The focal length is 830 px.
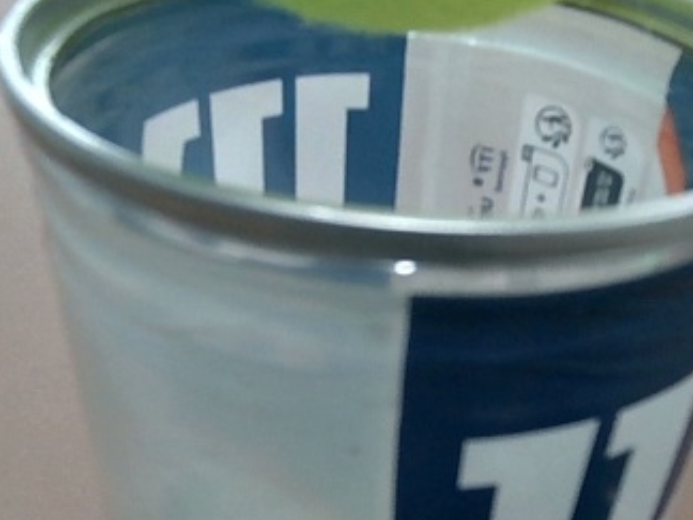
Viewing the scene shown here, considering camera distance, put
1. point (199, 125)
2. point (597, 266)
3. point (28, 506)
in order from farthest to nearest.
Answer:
point (28, 506), point (199, 125), point (597, 266)

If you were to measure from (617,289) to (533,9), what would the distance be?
35 mm

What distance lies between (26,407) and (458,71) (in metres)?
0.25

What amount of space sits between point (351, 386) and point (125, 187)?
0.03 metres

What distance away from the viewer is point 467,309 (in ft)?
0.24

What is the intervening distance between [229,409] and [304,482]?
0.035 feet

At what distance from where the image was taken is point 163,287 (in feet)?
0.27

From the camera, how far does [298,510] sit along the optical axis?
8.5 cm

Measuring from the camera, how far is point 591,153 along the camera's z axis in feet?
0.43

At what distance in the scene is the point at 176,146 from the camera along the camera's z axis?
129 millimetres

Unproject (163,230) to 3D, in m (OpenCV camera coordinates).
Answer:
(-0.016, -0.003, 0.077)

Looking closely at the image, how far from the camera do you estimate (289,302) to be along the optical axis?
0.08m

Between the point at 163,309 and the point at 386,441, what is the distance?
0.082ft

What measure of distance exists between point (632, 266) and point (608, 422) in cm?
1.7

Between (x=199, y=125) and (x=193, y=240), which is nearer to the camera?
(x=193, y=240)

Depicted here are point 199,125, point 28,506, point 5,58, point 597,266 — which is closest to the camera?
point 597,266

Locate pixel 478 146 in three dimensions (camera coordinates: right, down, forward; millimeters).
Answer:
(23, -19, 144)

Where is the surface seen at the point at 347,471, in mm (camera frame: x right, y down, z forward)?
(0, 21, 81)

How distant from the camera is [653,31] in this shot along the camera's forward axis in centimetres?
11.8

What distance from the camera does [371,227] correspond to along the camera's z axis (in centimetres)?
7.1

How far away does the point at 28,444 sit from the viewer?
313 mm

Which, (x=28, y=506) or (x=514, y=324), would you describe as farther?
(x=28, y=506)

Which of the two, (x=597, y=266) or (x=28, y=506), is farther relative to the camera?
(x=28, y=506)
